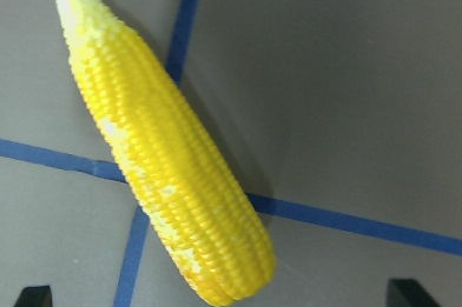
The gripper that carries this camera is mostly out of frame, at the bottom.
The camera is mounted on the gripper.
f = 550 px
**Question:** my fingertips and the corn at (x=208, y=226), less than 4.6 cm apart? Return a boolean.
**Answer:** False

